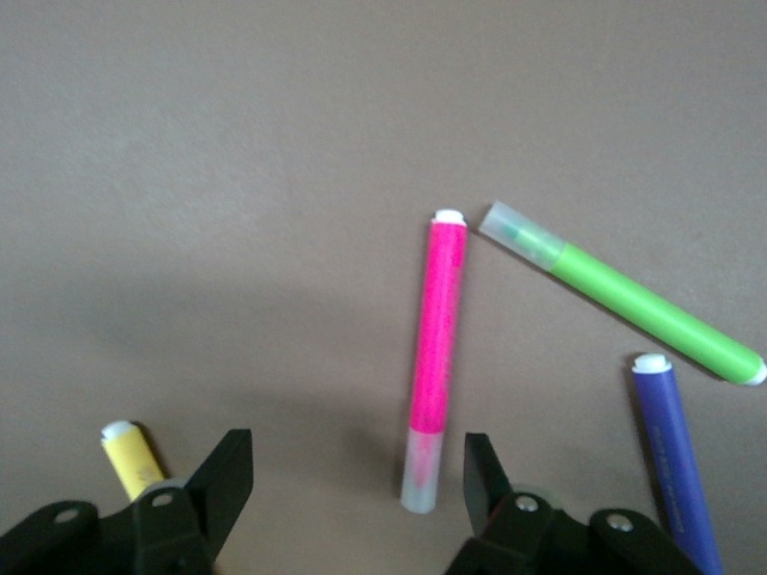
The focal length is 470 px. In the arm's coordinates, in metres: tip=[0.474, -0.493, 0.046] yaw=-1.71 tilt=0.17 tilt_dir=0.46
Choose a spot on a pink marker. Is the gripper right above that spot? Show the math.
Pink marker: at (434, 361)
Where the gripper would land: (376, 431)
Error right in the picture ~ 0.028 m
Error up in the picture ~ 0.033 m
Picture right, in the arm's axes = (cos(yaw), sin(yaw)) = (cos(-1.71), sin(-1.71)) = (-0.139, -0.990)
Picture up, in the arm's axes = (-sin(yaw), cos(yaw)) = (0.990, -0.139)
Move = error right * picture right + error up * picture up = 0.028 * (-0.139, -0.990) + 0.033 * (0.990, -0.139) = (0.029, -0.032) m
Target = tip + move = (0.474, -0.493) + (0.029, -0.032) = (0.503, -0.525) m
Length of the move = sqrt(0.029**2 + (-0.032)**2) = 0.043 m
Lined up (within 0.02 m)? 0.043 >= 0.02, so no
